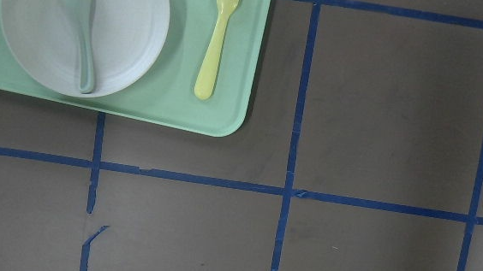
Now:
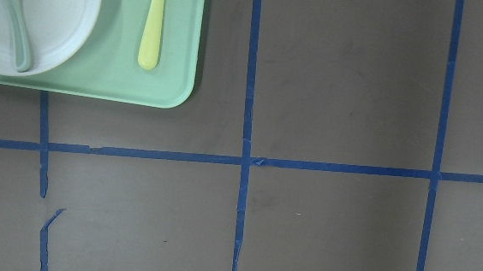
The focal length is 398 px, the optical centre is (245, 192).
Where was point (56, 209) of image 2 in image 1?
[101, 225]
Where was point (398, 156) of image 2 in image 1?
[436, 198]
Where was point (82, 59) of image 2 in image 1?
[141, 85]
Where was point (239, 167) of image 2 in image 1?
[281, 197]
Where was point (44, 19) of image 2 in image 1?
[109, 46]
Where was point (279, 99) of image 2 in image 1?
[324, 136]
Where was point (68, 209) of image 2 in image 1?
[112, 227]
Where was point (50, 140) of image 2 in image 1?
[102, 159]
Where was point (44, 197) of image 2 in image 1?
[90, 213]
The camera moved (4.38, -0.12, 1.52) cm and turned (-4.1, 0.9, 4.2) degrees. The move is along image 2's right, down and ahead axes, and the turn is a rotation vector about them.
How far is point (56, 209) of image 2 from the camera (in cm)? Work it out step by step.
Match in image 1: (101, 225)
Lens distortion: small
Without the rotation = (101, 225) rotated by (4.1, -0.9, -4.2) degrees = (96, 207)
Parallax in x = 96 - 56 = 40 px
Pixels from centre = 96 - 245 = -149 px
Depth = (focal length * move right - pixels from centre * move ahead) / parallax = (398 * 4.38 - (-149) * 1.52) / 40 = (1743.24 - (-226.48)) / 40 = 1969.72 / 40 = 49.2 cm
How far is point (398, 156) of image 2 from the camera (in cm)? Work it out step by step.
Match in image 1: (436, 198)
Lens distortion: small
Without the rotation = (436, 198) rotated by (4.1, -0.9, -4.2) degrees = (428, 156)
Parallax in x = 428 - 398 = 30 px
Pixels from centre = 428 - 245 = 183 px
Depth = (focal length * move right - pixels from centre * move ahead) / parallax = (398 * 4.38 - 183 * 1.52) / 30 = (1743.24 - 278.16) / 30 = 1465.08 / 30 = 48.8 cm
